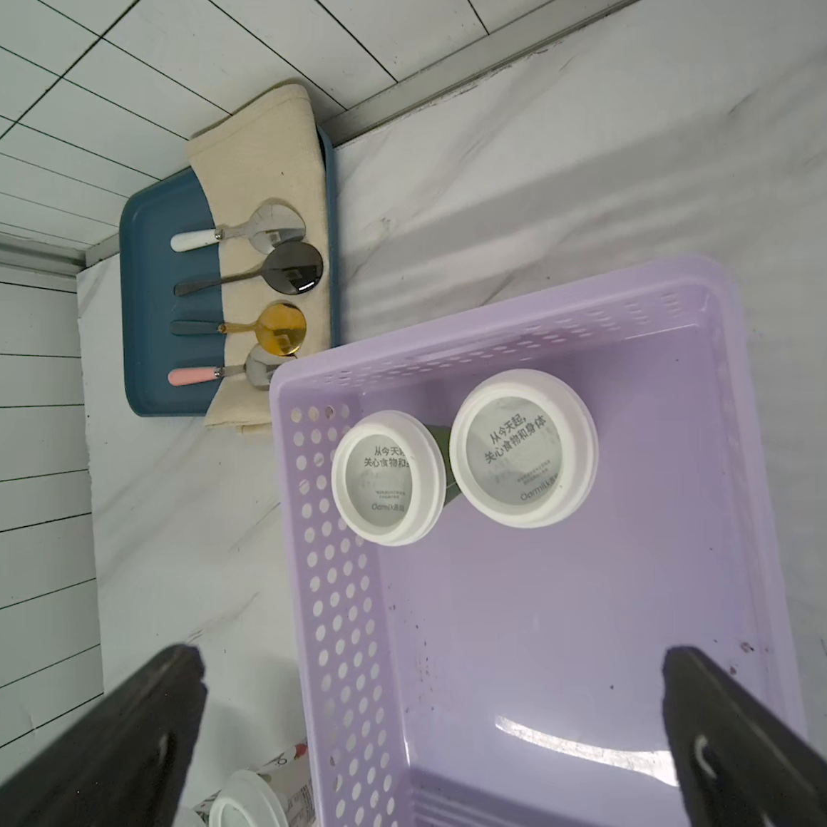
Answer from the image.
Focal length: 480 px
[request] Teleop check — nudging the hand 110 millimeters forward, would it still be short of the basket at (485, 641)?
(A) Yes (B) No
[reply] A
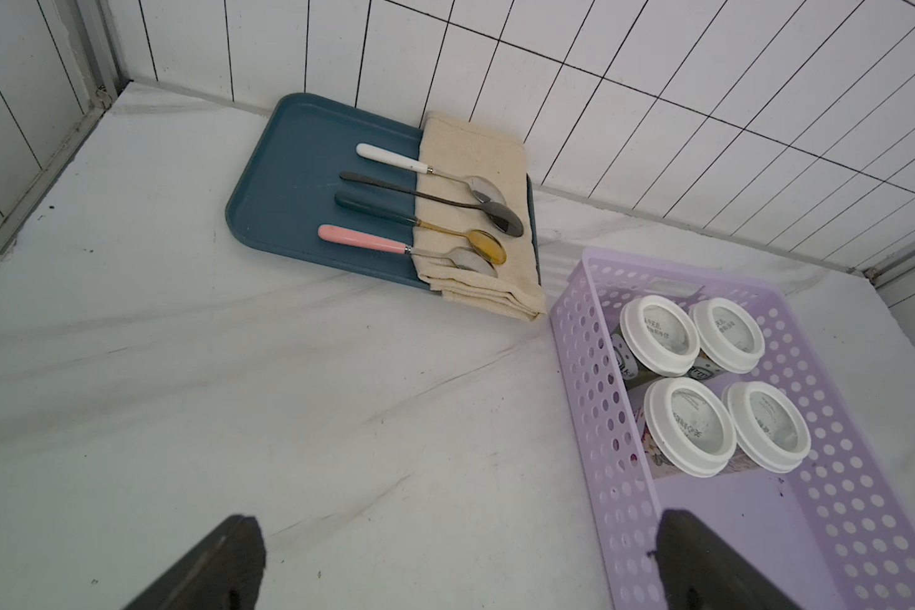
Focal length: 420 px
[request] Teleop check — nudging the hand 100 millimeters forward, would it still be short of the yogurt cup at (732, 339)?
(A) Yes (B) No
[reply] A
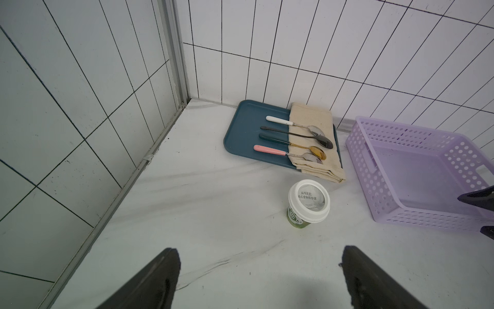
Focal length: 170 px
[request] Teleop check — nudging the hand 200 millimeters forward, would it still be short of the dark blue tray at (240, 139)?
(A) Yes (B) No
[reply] A
